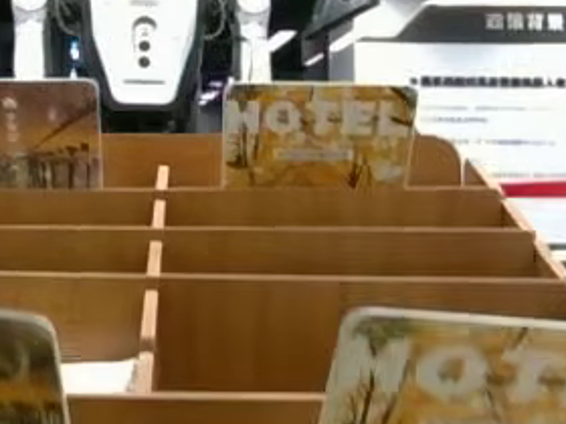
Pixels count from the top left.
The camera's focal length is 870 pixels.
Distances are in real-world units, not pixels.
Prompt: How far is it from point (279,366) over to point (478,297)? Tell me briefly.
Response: Around 53 millimetres, point to point.

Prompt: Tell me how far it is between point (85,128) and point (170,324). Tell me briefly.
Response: Close to 76 millimetres.

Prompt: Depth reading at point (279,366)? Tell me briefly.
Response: 235 millimetres or so.

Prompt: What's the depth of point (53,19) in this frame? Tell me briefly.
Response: Approximately 2193 millimetres.

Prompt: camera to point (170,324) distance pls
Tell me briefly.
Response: About 229 millimetres from the camera.

